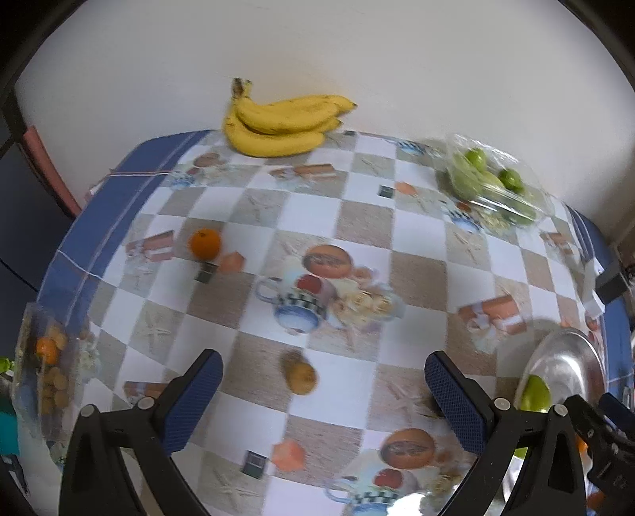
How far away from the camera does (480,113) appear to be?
0.28m

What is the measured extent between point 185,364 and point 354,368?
0.538ft

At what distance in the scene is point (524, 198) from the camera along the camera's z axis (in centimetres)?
23.8

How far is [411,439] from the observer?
0.563ft

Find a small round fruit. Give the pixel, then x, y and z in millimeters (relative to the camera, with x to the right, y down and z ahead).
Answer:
(302, 377), at (-15, 78, 182)

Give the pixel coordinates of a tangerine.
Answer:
[204, 243]

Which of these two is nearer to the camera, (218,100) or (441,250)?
(441,250)

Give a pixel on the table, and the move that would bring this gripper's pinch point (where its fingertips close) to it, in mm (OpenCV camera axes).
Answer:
(417, 278), offset (101, -36, 114)

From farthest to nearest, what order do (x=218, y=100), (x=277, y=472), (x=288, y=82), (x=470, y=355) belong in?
1. (x=218, y=100)
2. (x=288, y=82)
3. (x=470, y=355)
4. (x=277, y=472)

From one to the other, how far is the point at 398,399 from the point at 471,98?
458mm

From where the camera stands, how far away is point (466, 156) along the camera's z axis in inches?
12.24

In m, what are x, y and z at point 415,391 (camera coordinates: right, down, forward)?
(0.085, 0.102, 0.193)

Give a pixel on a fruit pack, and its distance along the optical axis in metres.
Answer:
(492, 187), 0.254 metres

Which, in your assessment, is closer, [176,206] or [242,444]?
[242,444]

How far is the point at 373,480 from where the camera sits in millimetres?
154

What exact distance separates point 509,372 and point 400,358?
0.440 feet

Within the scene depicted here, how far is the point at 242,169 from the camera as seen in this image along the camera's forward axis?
33.6cm

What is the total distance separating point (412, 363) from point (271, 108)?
0.40 metres

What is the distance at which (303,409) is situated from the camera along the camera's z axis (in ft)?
0.62

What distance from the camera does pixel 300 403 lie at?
19.1cm

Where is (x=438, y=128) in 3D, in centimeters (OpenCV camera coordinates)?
(20.9, -26.9, 33.9)
